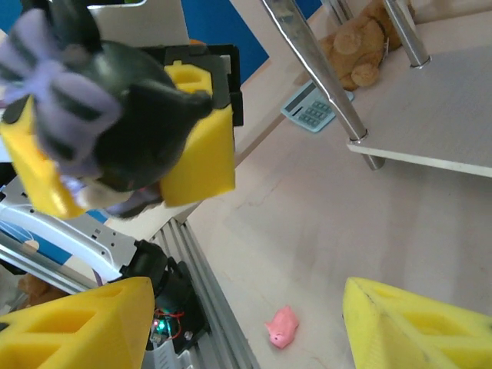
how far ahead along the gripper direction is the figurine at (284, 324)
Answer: Around 7.3 in
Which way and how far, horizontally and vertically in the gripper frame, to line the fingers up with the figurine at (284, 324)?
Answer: 1.8 in right, 9.8 in down
